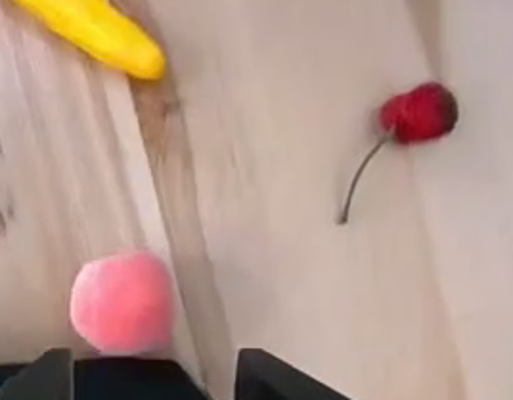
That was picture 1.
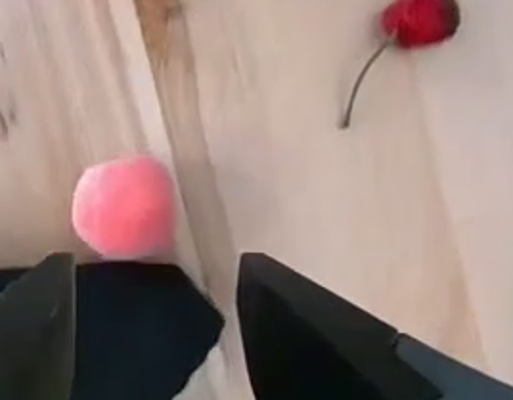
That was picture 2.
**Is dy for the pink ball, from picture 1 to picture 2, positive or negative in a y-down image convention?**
negative

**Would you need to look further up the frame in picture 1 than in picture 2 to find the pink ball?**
no

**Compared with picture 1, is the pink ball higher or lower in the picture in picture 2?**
higher

